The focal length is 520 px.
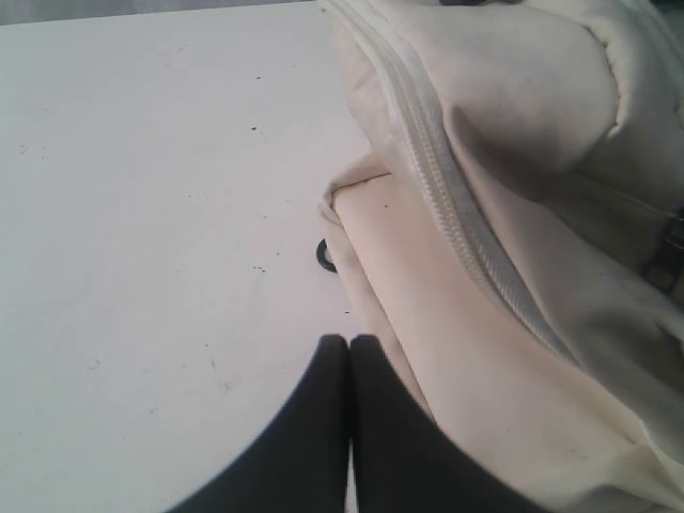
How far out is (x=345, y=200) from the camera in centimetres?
34.4

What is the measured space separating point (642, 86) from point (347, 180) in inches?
8.84

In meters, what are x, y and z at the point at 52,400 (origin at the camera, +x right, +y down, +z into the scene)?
(-0.140, 0.082, 0.259)

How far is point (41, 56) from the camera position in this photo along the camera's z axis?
55.8cm

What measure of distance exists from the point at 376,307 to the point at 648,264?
147 millimetres

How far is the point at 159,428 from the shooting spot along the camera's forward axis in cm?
24.6

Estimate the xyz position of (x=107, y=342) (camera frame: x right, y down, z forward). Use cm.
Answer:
(-12.4, 5.9, 28.4)

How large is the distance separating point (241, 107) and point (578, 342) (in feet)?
1.244

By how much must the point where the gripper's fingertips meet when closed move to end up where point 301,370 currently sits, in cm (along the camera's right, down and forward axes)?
(-2.1, 3.7, 14.5)

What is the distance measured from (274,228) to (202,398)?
0.124 m

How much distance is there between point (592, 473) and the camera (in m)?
0.177

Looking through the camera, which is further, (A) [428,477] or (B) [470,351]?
(B) [470,351]

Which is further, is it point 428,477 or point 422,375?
point 422,375

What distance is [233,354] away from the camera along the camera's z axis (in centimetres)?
27.4

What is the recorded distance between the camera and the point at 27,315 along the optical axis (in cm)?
30.1

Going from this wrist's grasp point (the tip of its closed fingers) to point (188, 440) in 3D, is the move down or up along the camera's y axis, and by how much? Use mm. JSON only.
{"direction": "down", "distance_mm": 62}

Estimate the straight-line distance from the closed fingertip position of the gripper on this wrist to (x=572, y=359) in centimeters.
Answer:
6.6

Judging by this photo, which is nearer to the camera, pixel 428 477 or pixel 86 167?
pixel 428 477

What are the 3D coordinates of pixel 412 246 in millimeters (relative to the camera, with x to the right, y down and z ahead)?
(44, 8, 322)

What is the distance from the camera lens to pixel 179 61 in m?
0.527

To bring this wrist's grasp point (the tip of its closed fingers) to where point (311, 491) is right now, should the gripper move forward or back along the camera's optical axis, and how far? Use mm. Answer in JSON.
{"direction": "back", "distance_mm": 57}

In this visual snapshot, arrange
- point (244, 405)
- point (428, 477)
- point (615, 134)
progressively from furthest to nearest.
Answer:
point (244, 405) > point (615, 134) > point (428, 477)

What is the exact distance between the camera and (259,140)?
423 mm

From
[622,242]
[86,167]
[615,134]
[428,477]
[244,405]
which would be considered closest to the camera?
[428,477]

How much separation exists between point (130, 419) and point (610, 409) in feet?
0.677

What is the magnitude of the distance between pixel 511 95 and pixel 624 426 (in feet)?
0.427

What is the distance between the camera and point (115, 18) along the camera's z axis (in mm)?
614
